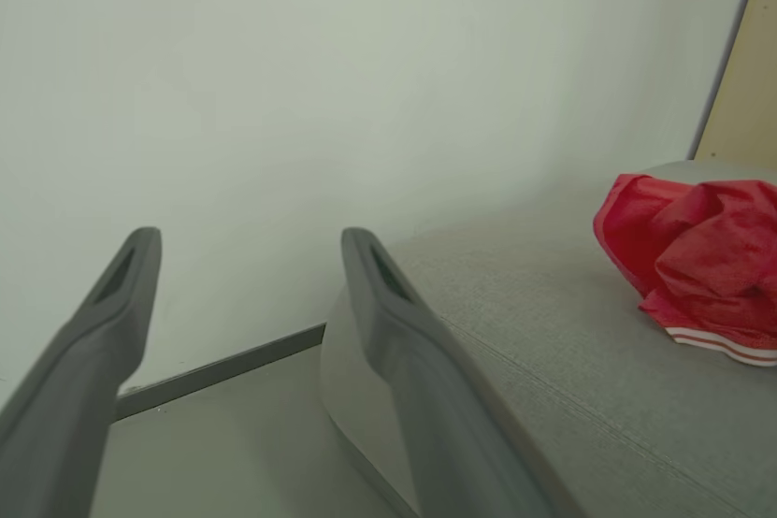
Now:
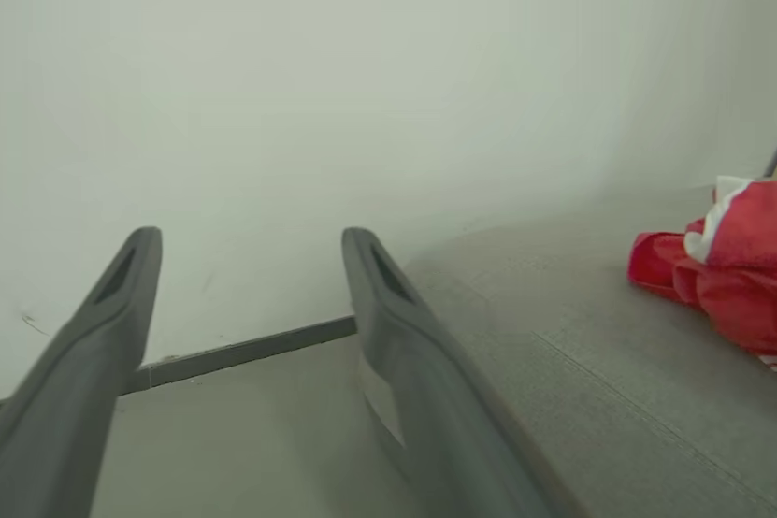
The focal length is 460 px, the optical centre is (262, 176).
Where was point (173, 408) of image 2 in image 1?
[139, 439]
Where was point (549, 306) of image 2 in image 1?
[477, 302]
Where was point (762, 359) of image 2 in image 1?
[667, 334]
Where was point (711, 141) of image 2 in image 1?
[634, 129]
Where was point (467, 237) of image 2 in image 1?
[404, 243]
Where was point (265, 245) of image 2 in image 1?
[218, 267]
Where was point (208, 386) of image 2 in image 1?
[173, 414]
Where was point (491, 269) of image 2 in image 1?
[425, 272]
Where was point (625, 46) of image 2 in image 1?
[542, 49]
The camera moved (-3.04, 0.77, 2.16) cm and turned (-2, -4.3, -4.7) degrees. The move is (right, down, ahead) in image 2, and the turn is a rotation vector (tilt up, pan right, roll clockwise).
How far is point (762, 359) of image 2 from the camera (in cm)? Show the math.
In image 1: (667, 334)
Lens distortion: too large to triangulate
Depth ≈ 34.8 cm
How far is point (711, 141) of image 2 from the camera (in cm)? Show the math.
In image 1: (634, 129)
Lens distortion: too large to triangulate
Depth ≈ 123.0 cm
